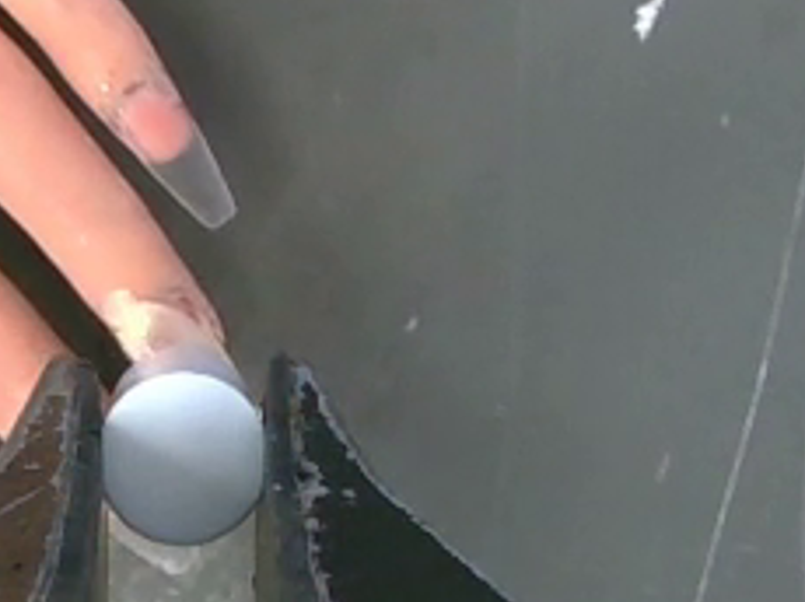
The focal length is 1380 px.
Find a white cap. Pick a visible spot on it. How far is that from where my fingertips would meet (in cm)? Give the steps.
Where the fingertips would meet: pixel (199, 390), depth ≈ 14.9 cm
White cap: pixel (183, 439), depth ≈ 12.2 cm
Ahead = object depth − fingertip depth = 12.2 − 14.9 = -2.7 cm
Right of the fingertips ≈ -0.1 cm
Down from the fingertips ≈ 0.1 cm
Straight-line distance = √(ahead² + right² + down²) = √((-2.7)² + (-0.1)² + 0.1²) = 2.7 cm
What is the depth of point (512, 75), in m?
0.186
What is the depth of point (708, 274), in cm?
17.8
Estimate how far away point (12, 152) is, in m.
0.170
